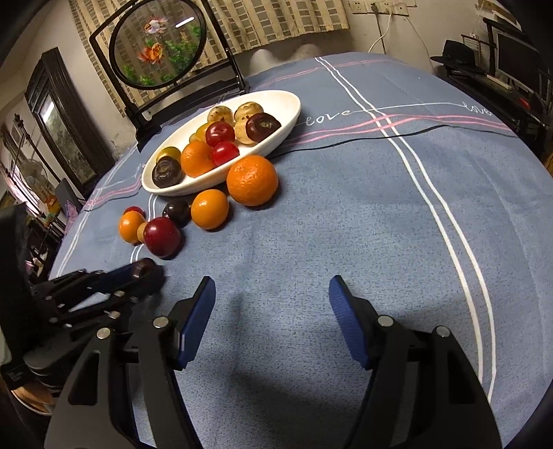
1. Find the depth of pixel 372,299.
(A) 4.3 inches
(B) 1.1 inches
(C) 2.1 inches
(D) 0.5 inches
A
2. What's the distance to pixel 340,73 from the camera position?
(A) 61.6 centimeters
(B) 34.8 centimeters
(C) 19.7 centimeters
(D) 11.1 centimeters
B
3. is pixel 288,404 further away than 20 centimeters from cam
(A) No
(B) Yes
A
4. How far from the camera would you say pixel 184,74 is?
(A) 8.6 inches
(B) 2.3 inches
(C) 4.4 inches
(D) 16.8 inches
D
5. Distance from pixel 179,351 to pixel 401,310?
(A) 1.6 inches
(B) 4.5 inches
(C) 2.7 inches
B
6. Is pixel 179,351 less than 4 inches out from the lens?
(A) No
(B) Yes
B
